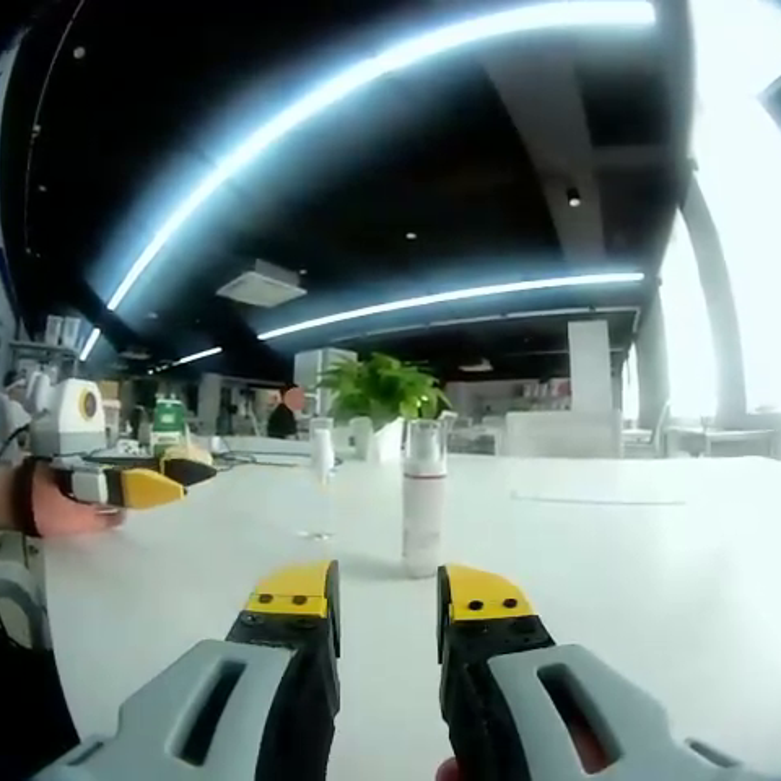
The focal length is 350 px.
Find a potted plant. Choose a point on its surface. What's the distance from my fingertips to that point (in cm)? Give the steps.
Where the fingertips would meet: pixel (428, 542), depth ≈ 12.8 cm
Potted plant: pixel (379, 391), depth ≈ 94.7 cm
Ahead = object depth - fingertip depth = 94.7 - 12.8 = 81.9 cm
Right of the fingertips ≈ -6.5 cm
Down from the fingertips ≈ -8.4 cm
Distance = sqrt(ahead^2 + right^2 + down^2) = sqrt(81.9^2 + (-6.5)^2 + (-8.4)^2) = 82.6 cm
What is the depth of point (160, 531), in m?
0.272
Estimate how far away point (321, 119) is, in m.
1.708
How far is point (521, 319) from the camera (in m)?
4.800
